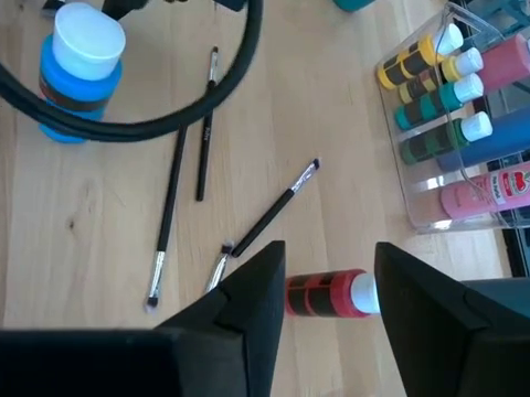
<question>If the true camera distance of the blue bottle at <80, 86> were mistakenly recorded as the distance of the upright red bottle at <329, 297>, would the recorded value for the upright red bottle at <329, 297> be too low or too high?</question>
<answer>Too low.</answer>
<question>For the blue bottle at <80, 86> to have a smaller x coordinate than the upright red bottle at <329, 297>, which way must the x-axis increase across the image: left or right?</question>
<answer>Right.</answer>
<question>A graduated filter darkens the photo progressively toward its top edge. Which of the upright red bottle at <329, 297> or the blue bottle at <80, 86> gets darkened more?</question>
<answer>The blue bottle.</answer>
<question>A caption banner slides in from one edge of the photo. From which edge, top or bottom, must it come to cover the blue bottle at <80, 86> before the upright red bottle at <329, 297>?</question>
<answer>Top.</answer>
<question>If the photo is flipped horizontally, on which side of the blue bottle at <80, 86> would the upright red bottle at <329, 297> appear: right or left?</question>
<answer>Left.</answer>
